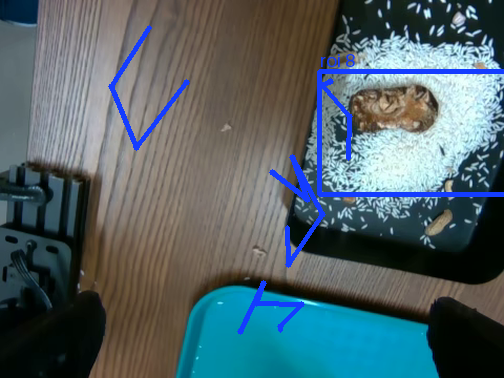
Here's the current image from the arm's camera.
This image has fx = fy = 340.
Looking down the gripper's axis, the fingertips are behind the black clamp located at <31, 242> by seventeen centimetres.
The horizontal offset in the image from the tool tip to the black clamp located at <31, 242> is twenty-one centimetres to the left.
